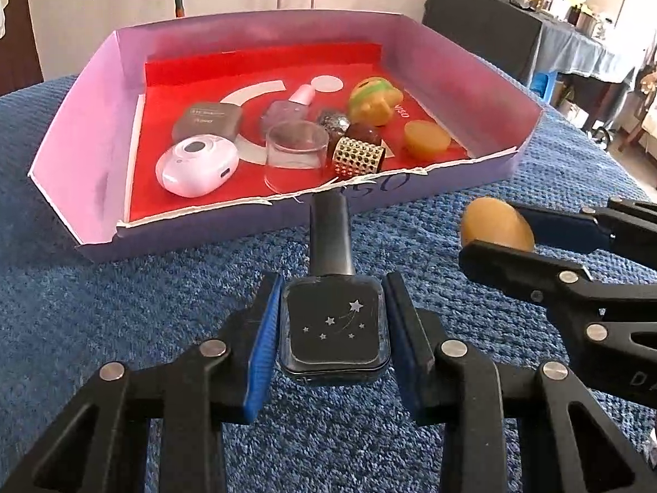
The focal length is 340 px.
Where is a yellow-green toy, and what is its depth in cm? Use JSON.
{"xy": [374, 100], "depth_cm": 25.7}
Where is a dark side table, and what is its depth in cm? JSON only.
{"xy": [496, 30], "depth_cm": 113.4}
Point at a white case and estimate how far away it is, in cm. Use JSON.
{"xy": [197, 166], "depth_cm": 18.7}
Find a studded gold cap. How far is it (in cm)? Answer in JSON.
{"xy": [359, 158], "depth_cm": 21.4}
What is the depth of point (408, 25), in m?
0.34
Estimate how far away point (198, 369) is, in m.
0.07
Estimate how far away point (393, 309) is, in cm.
9.9
